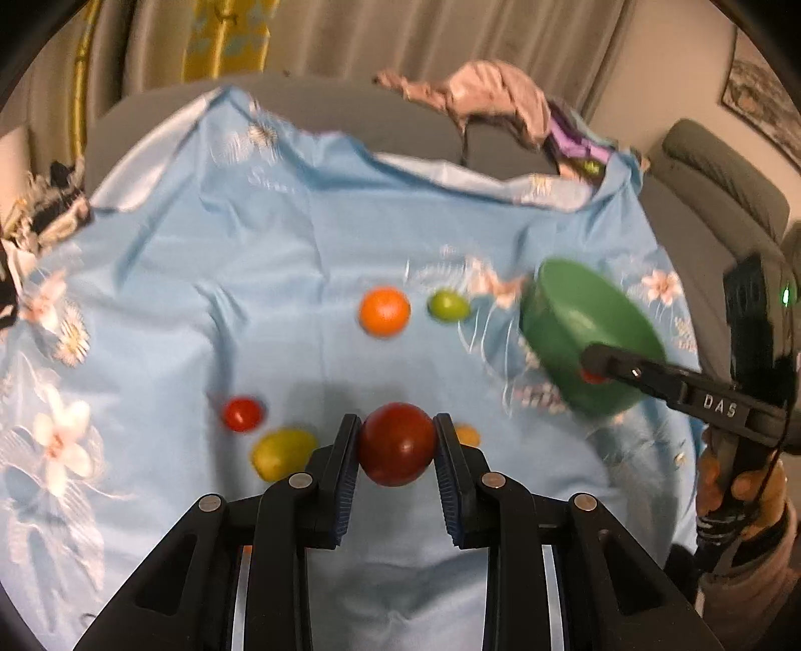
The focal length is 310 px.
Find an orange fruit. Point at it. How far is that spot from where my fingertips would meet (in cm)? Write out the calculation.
Where the fingertips would meet: pixel (398, 423), depth ≈ 13.1 cm
Orange fruit: pixel (385, 310), depth ≈ 26.8 cm
Ahead = object depth - fingertip depth = 26.8 - 13.1 = 13.7 cm
Right of the fingertips ≈ -1.2 cm
Down from the fingertips ≈ -6.3 cm
Total distance = sqrt(ahead^2 + right^2 + down^2) = sqrt(13.7^2 + (-1.2)^2 + (-6.3)^2) = 15.1 cm
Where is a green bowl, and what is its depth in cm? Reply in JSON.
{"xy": [571, 308], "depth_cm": 38.3}
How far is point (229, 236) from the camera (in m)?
0.32
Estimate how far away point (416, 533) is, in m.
0.18
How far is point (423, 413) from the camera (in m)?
0.11
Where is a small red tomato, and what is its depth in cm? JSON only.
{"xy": [399, 434], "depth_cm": 10.1}
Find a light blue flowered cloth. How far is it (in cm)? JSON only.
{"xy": [240, 236], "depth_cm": 32.3}
